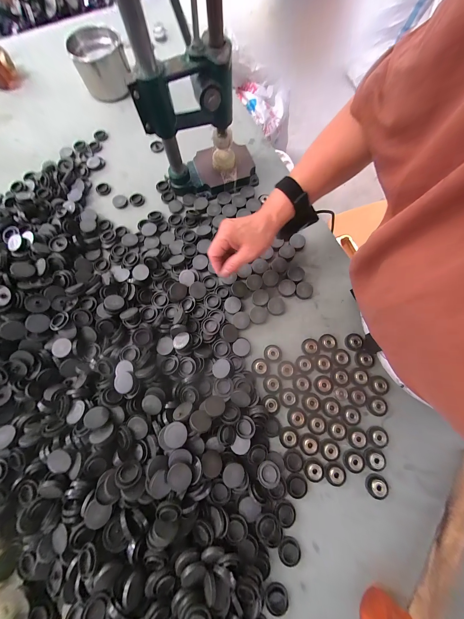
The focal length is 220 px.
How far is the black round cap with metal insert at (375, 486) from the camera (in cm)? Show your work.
Opposite edges: (376, 473), (376, 499)
Actual size ≈ 4.1 cm
Size in the image = 499 − 473 = 26 px
Distance = focal length × actual size / size in the image = 220 × 4.1 / 26 = 34.7 cm
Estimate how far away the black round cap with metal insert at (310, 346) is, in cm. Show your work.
Opposite edges: (301, 346), (318, 346)
Actual size ≈ 3.2 cm
Size in the image = 318 − 301 = 17 px
Distance = focal length × actual size / size in the image = 220 × 3.2 / 17 = 41.4 cm
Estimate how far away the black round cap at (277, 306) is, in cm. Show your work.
Opposite edges: (276, 296), (276, 315)
Actual size ≈ 3.7 cm
Size in the image = 315 − 296 = 19 px
Distance = focal length × actual size / size in the image = 220 × 3.7 / 19 = 42.8 cm
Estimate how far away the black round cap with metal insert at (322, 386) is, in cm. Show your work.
Opposite edges: (323, 375), (323, 395)
Actual size ≈ 3.5 cm
Size in the image = 395 − 375 = 20 px
Distance = focal length × actual size / size in the image = 220 × 3.5 / 20 = 38.5 cm
